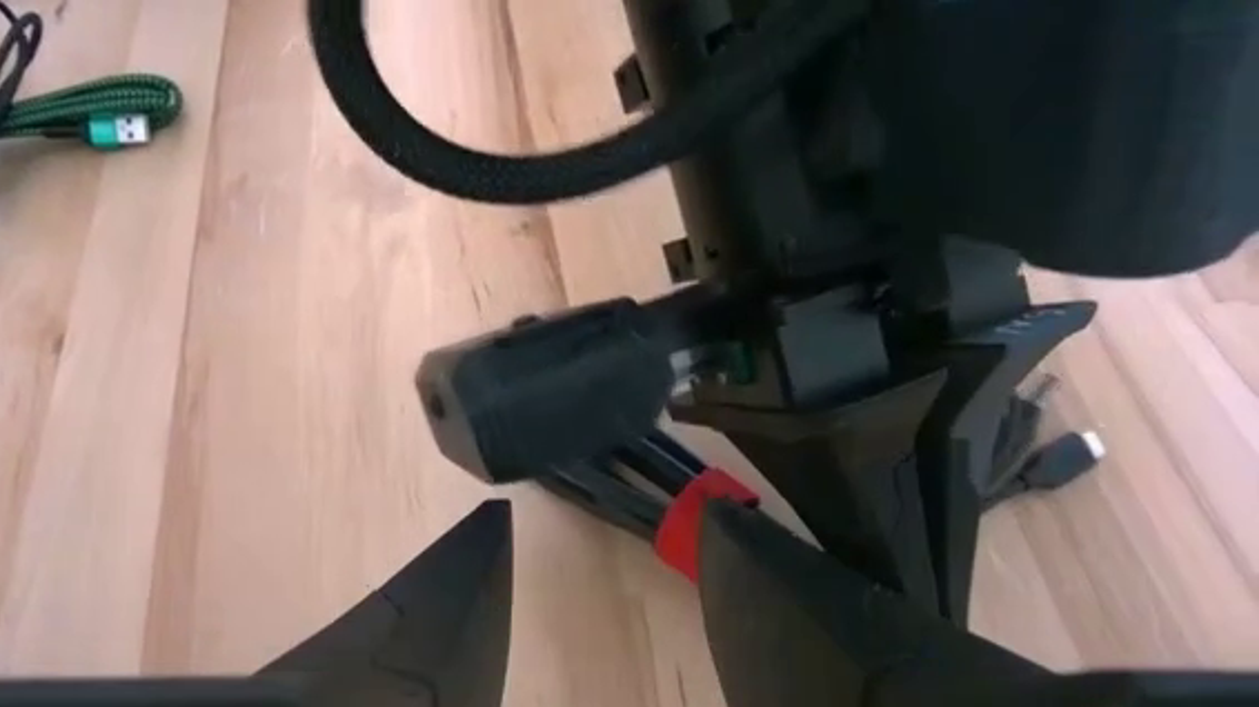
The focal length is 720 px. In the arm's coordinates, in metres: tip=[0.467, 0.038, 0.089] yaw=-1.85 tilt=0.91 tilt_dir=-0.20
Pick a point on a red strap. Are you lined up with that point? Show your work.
Red strap: pixel (677, 543)
Spot straight below the gripper: (620, 661)
Gap right in the picture ≈ 0.016 m
Gap up in the picture ≈ 0.024 m
Picture right, in the arm's axes = (cos(yaw), sin(yaw)) = (cos(-1.85), sin(-1.85)) = (-0.276, -0.961)
Picture up, in the arm's axes = (-sin(yaw), cos(yaw)) = (0.961, -0.276)
Move = gap right × picture right + gap up × picture up = 0.016 × (-0.276, -0.961) + 0.024 × (0.961, -0.276) = (0.019, -0.022) m
Goal = tip + move = (0.467, 0.038) + (0.019, -0.022) = (0.486, 0.016) m
Length of the move = √(0.019² + (-0.022)²) = 0.029 m
Lined up (within 0.02 m)? 0.029 ≥ 0.02, so no
